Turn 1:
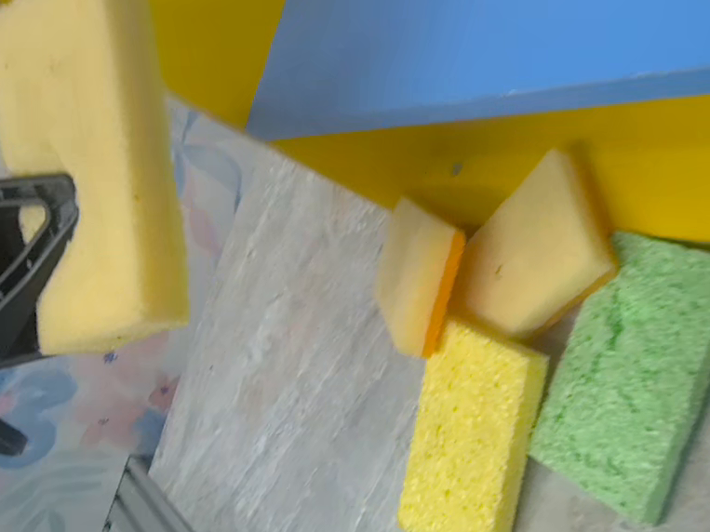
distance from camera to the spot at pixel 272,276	61 centimetres
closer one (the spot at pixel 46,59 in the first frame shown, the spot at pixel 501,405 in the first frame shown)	The spot at pixel 46,59 in the first frame shown
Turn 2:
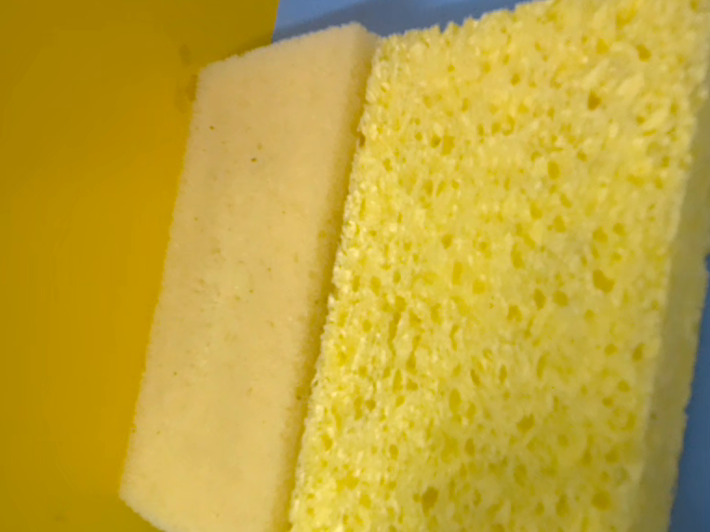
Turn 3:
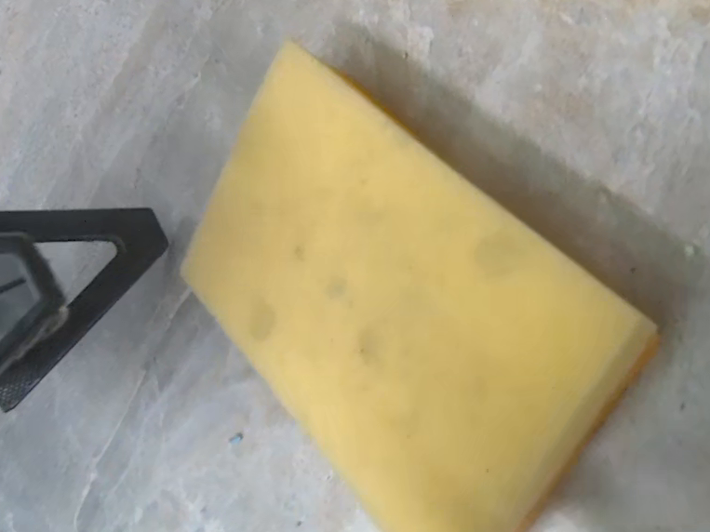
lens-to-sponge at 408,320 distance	13 centimetres
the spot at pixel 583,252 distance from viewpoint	13 centimetres
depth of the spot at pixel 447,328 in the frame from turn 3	13 centimetres
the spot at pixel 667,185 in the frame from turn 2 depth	8 centimetres
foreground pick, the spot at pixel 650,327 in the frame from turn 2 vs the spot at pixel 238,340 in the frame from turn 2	The spot at pixel 650,327 in the frame from turn 2
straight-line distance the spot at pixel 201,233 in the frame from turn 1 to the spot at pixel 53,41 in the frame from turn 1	54 centimetres
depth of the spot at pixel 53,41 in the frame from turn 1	23 centimetres
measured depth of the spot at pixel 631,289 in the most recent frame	12 centimetres
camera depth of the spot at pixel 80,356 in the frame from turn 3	27 centimetres
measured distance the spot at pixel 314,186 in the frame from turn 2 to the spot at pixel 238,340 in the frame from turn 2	4 centimetres
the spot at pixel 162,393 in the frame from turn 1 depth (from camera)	77 centimetres
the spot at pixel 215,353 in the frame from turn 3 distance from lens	21 centimetres
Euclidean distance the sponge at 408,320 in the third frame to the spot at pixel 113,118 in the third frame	17 centimetres
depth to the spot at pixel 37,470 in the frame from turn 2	17 centimetres
